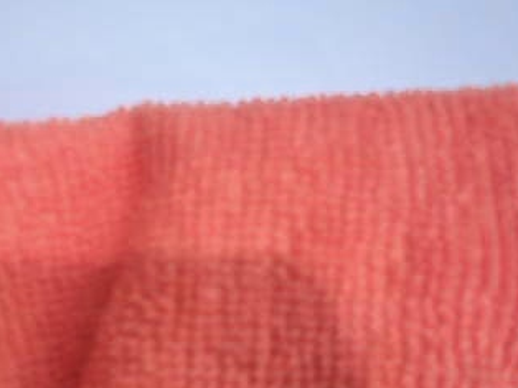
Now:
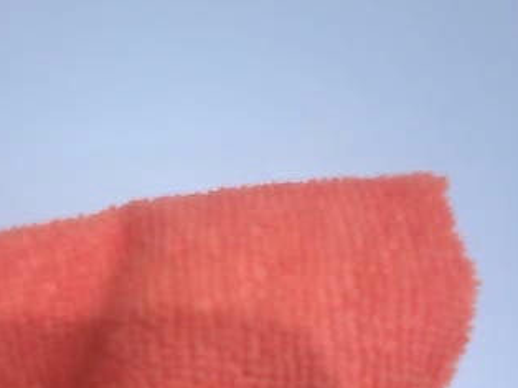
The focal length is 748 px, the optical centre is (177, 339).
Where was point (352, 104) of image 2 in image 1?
out of view
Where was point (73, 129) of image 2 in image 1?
out of view
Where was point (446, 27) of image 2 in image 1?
out of view
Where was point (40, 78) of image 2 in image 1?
out of view
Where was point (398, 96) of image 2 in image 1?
out of view
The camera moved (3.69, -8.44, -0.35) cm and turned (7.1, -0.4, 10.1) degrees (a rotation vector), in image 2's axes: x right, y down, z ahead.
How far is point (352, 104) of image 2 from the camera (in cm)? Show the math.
In image 1: out of view, so can't triangulate
Depth by eye ~ 18.7 cm
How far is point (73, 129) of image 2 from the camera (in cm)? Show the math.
In image 1: out of view, so can't triangulate
Depth by eye ~ 17.6 cm
